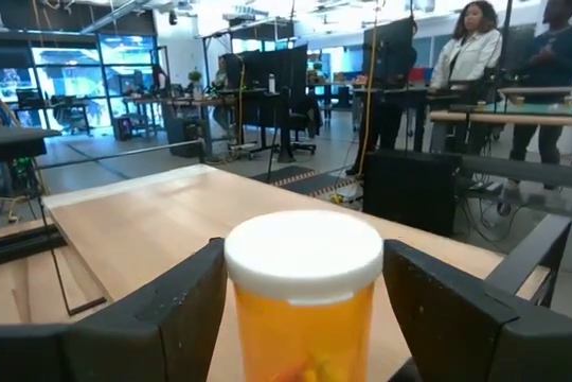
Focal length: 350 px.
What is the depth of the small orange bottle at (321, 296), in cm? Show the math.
Physical span ≈ 3.6 cm
Edge pixels: (236, 296), (372, 296)
Span in the image = 372 − 236 = 136 px
Depth = focal length × physical span ÷ span in the image = 350 × 3.6 ÷ 136 = 9.3 cm
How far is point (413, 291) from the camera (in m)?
0.09
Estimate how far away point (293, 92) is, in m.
4.44
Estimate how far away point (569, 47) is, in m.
2.16
